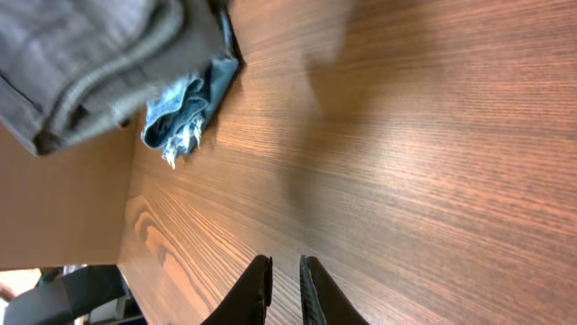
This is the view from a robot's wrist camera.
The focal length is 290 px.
Prompt: How much distance separates the camera from point (253, 62)?
A: 16.2 inches
B: 2.7 inches
C: 5.0 inches
D: 9.0 inches
Response: A

Prompt: Which object, point (157, 184) or point (322, 202), has more distance to the camera?
A: point (322, 202)
B: point (157, 184)
Response: B

Prompt: Ranking point (517, 20) and point (117, 157) by distance from the camera, which comes out farther?
A: point (117, 157)
B: point (517, 20)
Response: A

Prompt: What's the camera's distance to point (151, 165)?
A: 81.8 inches
B: 27.2 inches
C: 47.1 inches
D: 141.9 inches
Response: B

Prompt: What depth would a depth sensor at the camera report for point (504, 117)?
A: 7.4 inches
B: 12.1 inches
Response: A

